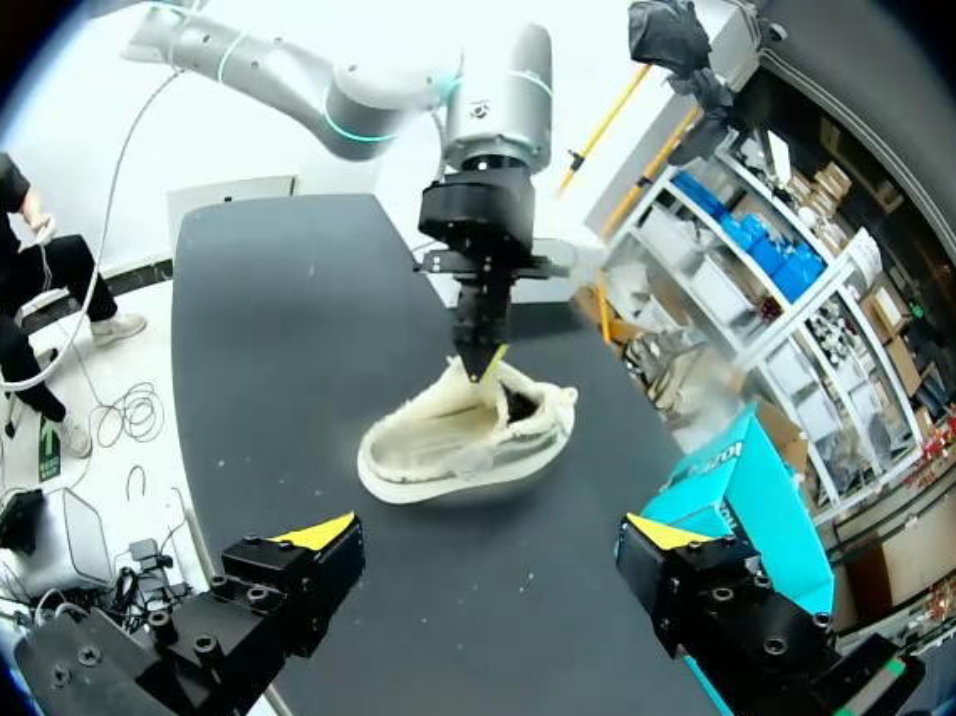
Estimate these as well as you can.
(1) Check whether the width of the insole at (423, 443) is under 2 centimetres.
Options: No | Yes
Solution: No
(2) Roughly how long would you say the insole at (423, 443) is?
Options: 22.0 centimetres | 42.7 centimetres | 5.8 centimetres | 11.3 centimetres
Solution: 11.3 centimetres
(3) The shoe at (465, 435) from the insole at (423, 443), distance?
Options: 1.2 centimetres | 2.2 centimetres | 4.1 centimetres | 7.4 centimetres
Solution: 4.1 centimetres
